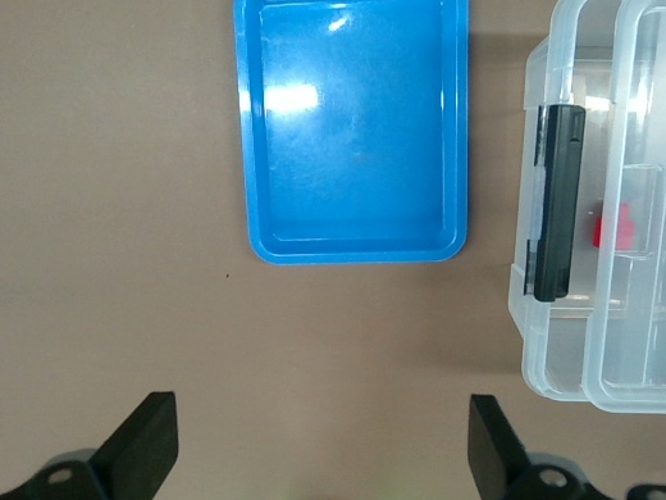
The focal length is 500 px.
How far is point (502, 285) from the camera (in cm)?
63.8
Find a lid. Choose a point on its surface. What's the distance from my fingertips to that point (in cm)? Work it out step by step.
Where the fingertips would meet: at (322, 424), depth ≈ 16.4 cm
Lid: at (351, 58), depth ≈ 58.8 cm
Ahead = object depth - fingertip depth = 58.8 - 16.4 = 42.4 cm
Right of the fingertips ≈ 0.8 cm
Down from the fingertips ≈ -27.3 cm
Distance = √(ahead² + right² + down²) = √(42.4² + 0.8² + (-27.3)²) = 50.4 cm
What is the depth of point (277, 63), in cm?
59.1
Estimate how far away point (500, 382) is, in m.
0.665
